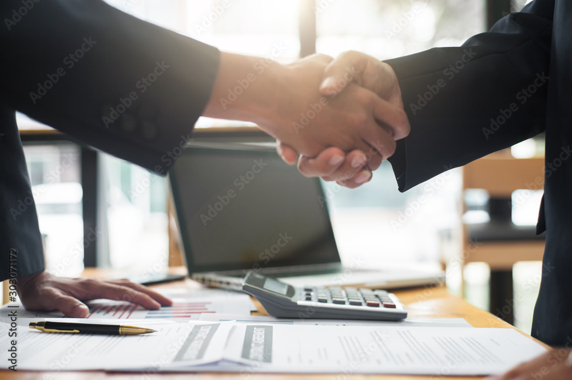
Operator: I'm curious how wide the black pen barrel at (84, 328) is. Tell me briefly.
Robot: 0.009 m or so.
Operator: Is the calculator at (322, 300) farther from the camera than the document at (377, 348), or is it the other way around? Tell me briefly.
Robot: The calculator.
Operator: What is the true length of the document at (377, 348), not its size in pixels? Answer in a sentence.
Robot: I'd put the document at (377, 348) at 0.282 m.
